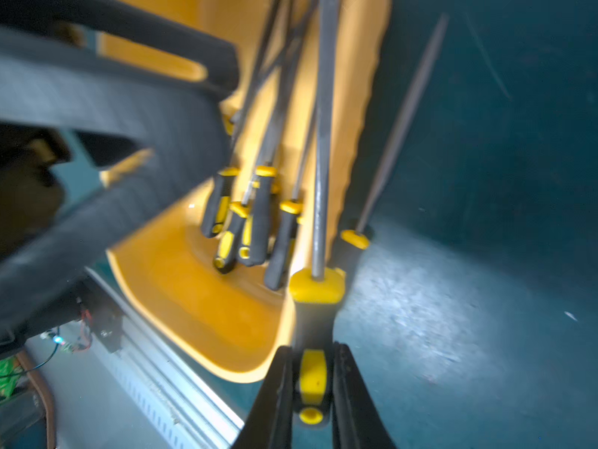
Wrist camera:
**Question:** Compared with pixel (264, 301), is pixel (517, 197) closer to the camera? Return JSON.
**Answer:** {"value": true}

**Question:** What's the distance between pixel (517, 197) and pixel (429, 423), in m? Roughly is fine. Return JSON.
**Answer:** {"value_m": 0.13}

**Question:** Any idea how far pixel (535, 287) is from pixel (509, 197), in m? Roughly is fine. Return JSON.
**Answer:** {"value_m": 0.04}

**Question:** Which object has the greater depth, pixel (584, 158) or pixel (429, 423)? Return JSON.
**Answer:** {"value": "pixel (429, 423)"}

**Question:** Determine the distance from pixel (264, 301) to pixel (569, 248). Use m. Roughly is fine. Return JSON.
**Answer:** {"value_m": 0.17}

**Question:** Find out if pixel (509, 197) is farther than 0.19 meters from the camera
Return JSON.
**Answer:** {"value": false}

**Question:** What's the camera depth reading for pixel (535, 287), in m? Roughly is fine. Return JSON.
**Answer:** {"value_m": 0.13}

